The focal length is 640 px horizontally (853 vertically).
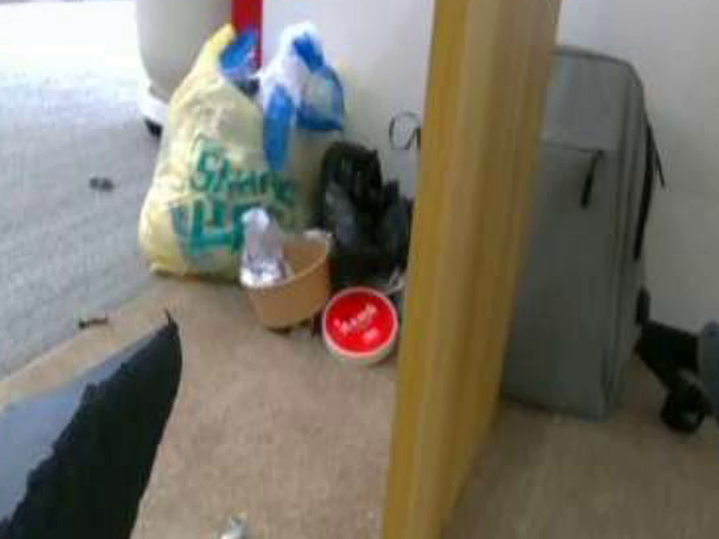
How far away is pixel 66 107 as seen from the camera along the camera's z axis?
189.3 centimetres

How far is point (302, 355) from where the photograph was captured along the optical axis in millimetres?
951

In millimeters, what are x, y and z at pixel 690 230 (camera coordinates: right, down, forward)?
(527, -46, 989)

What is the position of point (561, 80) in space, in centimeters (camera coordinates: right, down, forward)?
(29.2, -20.3, 92.1)

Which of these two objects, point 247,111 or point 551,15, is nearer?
point 551,15

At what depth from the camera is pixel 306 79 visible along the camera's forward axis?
100.4cm

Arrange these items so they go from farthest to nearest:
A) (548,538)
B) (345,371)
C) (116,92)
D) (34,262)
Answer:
(116,92) → (34,262) → (345,371) → (548,538)

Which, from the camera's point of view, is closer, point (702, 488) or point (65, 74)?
point (702, 488)

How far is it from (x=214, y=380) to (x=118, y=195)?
2.114ft

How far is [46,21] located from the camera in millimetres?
2931

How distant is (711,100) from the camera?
94.1 cm

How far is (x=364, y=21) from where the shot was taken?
1133 mm

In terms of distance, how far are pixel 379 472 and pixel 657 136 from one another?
60.2cm

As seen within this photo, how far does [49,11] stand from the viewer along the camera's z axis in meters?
3.208

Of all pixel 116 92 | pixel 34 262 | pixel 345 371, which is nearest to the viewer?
pixel 345 371

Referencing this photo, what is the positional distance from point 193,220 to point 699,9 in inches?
31.81

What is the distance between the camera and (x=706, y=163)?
0.961m

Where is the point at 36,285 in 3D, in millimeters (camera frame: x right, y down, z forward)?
(-516, 22, 1039)

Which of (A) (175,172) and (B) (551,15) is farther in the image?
(A) (175,172)

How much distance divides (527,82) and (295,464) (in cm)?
41.6

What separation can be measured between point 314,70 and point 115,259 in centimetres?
44.7

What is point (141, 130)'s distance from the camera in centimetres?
179.4

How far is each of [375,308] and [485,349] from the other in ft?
0.989
